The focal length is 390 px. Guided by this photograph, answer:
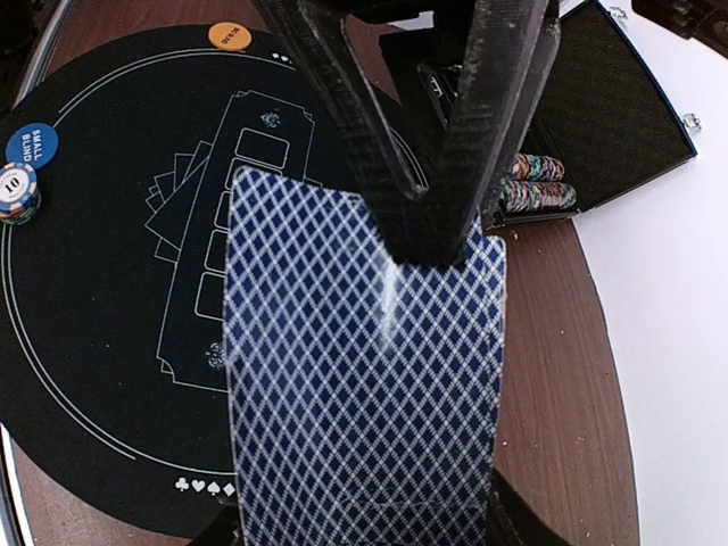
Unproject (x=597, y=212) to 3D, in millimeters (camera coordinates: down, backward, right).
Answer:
(-90, -530, 359)

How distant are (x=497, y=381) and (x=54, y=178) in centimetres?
32.0

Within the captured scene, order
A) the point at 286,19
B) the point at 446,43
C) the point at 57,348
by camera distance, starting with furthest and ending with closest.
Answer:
the point at 57,348 → the point at 446,43 → the point at 286,19

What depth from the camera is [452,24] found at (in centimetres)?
11.5

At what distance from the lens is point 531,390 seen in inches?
15.28

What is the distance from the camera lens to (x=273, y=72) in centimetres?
36.1

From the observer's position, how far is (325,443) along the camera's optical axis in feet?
0.223

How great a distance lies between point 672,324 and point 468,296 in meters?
0.547

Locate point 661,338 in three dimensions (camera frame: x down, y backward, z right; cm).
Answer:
(10.0, -44.4, 42.5)

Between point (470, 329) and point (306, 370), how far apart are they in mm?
35

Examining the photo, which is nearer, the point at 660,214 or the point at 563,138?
the point at 660,214

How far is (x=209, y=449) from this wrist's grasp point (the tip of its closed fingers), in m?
0.183

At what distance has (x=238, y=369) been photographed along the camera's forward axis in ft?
0.217

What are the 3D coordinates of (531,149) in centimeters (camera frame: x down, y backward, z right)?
(-18.4, -53.9, 25.0)

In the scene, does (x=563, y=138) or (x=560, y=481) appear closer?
(x=560, y=481)

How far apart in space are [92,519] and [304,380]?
0.239 metres

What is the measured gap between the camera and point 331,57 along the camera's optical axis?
7.3 cm

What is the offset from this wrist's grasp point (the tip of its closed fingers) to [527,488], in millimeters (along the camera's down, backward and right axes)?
(178, -250, 166)

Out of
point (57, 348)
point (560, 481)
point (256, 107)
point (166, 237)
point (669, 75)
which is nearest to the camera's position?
point (57, 348)

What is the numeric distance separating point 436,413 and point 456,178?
0.048 meters

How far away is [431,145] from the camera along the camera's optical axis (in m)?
0.129

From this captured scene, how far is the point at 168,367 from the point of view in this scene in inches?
9.05

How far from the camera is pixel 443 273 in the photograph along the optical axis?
0.083 m

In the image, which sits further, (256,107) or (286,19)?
(256,107)

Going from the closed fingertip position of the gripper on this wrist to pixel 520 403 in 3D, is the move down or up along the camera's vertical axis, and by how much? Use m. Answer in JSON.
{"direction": "down", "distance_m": 0.088}

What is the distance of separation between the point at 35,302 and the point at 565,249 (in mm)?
614

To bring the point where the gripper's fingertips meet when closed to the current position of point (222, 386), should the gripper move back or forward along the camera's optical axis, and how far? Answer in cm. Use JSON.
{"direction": "forward", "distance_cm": 15.2}
